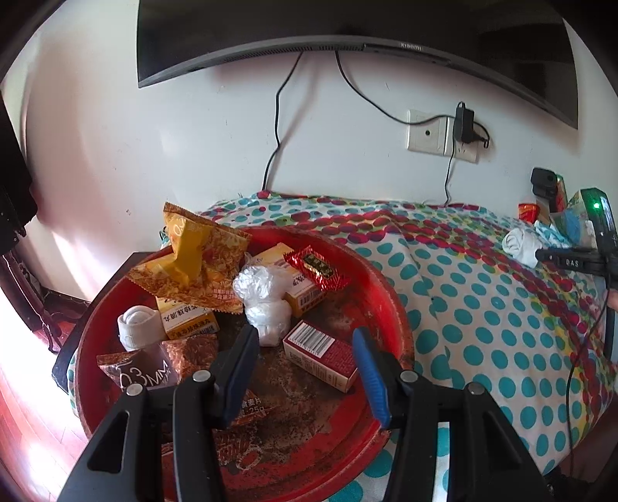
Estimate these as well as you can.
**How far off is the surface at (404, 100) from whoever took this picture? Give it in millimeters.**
Depth: 342mm.

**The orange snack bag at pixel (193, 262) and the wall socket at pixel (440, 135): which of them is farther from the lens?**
The more distant is the wall socket.

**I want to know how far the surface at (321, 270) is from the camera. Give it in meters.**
Its depth is about 0.218m.

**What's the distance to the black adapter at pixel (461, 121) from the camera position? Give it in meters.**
I'd say 0.307m.

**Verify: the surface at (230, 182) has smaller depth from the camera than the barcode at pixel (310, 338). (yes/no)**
No.

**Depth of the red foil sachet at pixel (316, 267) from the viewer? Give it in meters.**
The red foil sachet at pixel (316, 267) sits about 0.222m away.

